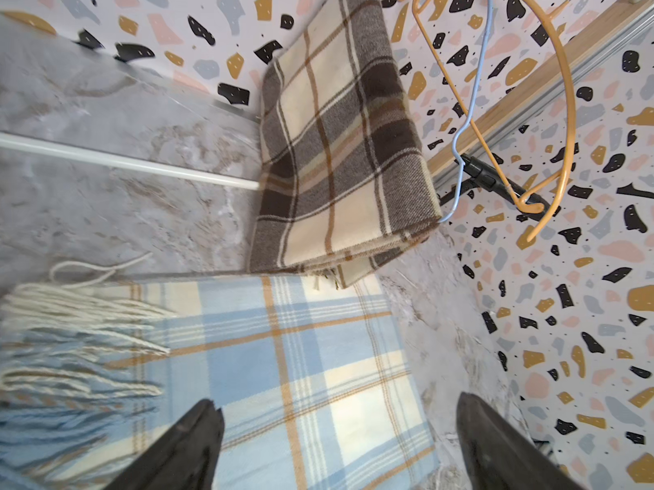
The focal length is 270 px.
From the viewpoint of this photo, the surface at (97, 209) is three hundred twelve millimetres away.
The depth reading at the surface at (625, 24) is three hundred twenty-two millimetres.
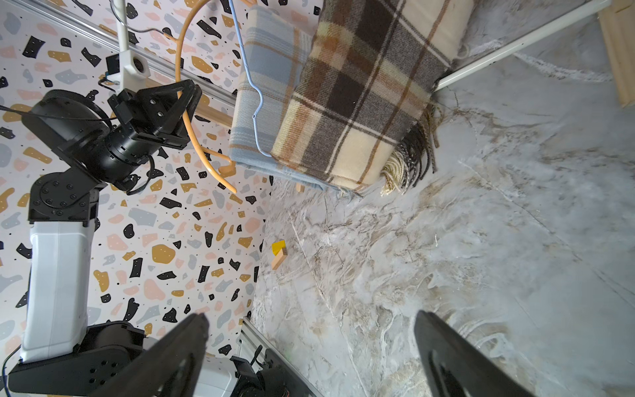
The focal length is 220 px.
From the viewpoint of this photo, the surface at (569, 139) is two hundred fifty millimetres away.
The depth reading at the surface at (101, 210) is six hundred twenty-three millimetres.
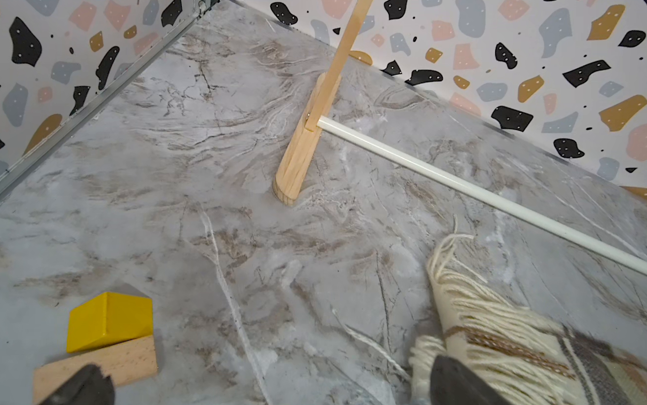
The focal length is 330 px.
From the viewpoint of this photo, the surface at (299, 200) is three hundred forty-three millimetres away.
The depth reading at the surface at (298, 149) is three hundred sixty millimetres.
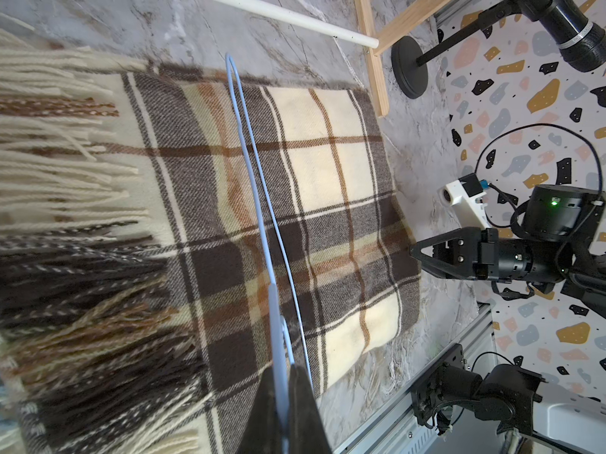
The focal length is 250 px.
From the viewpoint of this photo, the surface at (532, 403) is three hundred ninety-five millimetres away.
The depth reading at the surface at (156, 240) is one hundred eighty-nine millimetres.
